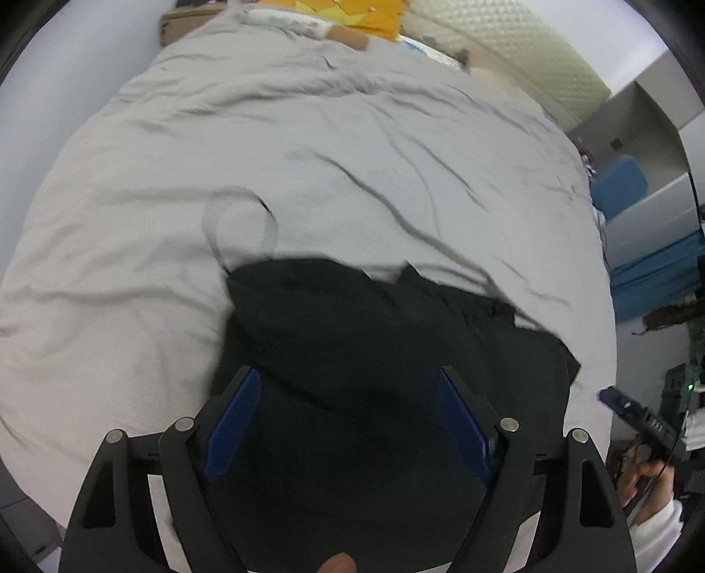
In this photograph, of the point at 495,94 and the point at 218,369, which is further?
the point at 495,94

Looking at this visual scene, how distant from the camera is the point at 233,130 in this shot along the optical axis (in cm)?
40.6

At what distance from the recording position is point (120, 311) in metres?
0.27

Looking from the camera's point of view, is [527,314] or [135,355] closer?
[135,355]

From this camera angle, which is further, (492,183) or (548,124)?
(548,124)

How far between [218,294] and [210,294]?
1.1cm

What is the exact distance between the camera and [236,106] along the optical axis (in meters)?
0.41

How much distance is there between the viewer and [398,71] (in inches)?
24.16

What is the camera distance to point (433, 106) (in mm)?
602

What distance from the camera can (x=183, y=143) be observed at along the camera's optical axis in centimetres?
36.9

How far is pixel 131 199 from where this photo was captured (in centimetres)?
31.2

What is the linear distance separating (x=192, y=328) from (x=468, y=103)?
949 millimetres

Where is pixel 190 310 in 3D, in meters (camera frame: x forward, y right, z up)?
(0.305, -0.202, -0.022)

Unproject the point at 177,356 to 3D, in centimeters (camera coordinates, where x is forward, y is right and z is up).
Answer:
(29.1, -21.9, -8.1)

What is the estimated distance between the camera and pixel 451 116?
0.62 metres

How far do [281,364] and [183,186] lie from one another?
314mm

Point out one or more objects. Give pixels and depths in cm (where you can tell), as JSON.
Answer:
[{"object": "wrinkled grey bedsheet", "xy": [309, 168], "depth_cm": 42.1}, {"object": "black garment", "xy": [375, 335]}]

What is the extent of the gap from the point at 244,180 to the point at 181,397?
0.33 meters
